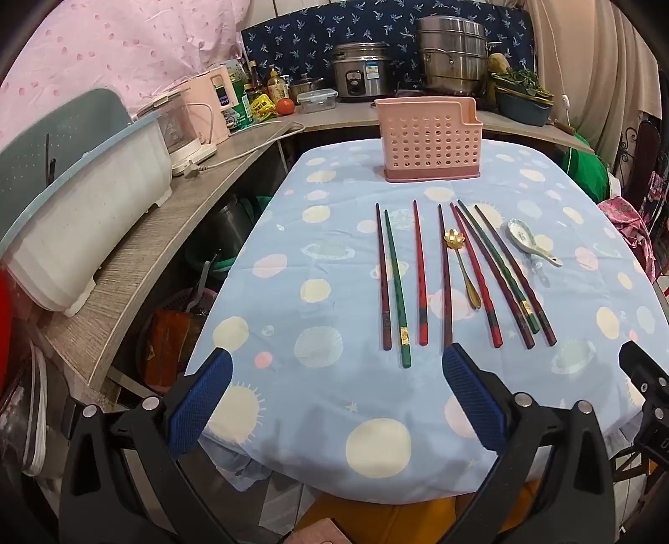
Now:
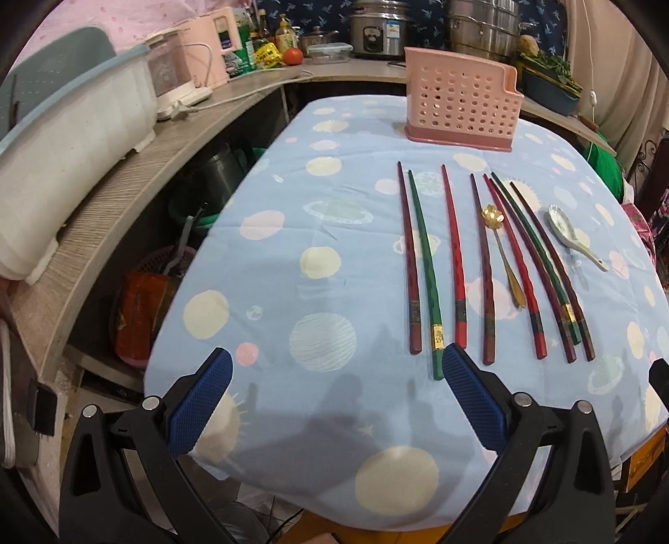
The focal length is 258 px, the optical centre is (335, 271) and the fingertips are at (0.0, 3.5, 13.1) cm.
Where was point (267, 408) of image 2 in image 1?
[279, 397]
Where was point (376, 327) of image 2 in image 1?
[358, 333]
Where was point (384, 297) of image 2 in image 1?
[363, 312]
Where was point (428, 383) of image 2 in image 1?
[399, 371]
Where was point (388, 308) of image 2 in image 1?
[367, 320]
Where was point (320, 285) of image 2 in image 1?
[315, 307]
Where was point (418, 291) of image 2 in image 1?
[388, 304]
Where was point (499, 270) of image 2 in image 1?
[458, 281]
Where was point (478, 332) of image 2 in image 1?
[439, 330]
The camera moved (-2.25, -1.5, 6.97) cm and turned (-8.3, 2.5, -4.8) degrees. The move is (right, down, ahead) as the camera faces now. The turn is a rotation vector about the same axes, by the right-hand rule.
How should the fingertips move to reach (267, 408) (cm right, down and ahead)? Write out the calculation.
Match in image 1: (279, 397)
Lens distortion: noticeable, but triangulation still works here
Without the rotation = (279, 397) rotated by (8.3, -2.5, 4.8) degrees = (262, 349)
Parallax in y = 349 - 408 = -59 px
Pixels from centre = 349 - 271 = 78 px
Depth = (focal length * move down - pixels from centre * move ahead) / parallax = (258 * (-1.5) - 78 * 6.97) / (-59) = (-387 - 543.66) / (-59) = -930.66 / (-59) = 15.8 cm
Right of the camera ~ -4.7 cm
Down from the camera ~ 9.6 cm
From the fingertips = (right, down, depth) - fingertips = (-4.7, 9.6, 15.8) - (0.0, 3.5, 13.1) = (-4.7, 6.1, 2.7) cm
If I closed now, would that point be between the fingertips? no
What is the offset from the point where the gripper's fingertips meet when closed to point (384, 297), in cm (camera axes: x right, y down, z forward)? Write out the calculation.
Match in image 1: (363, 312)
Lens distortion: small
Without the rotation = (363, 312) rotated by (8.3, -2.5, 4.8) degrees = (349, 276)
Parallax in x = 349 - 384 = -35 px
Pixels from centre = 349 - 335 = 14 px
Depth = (focal length * move right - pixels from centre * move ahead) / parallax = (258 * (-2.25) - 14 * 6.97) / (-35) = (-580.5 - 97.58) / (-35) = -678.08 / (-35) = 19.4 cm
Right of the camera = (x - centre x) * depth / focal length = (384 - 335) * 19.4 / 258 = 3.7 cm
Down from the camera = (y - centre y) * depth / focal length = (297 - 271) * 19.4 / 258 = 2.0 cm
From the fingertips = (right, down, depth) - fingertips = (3.7, 2.0, 19.4) - (0.0, 3.5, 13.1) = (3.7, -1.5, 6.3) cm
If I closed now, would that point be between the fingertips? no
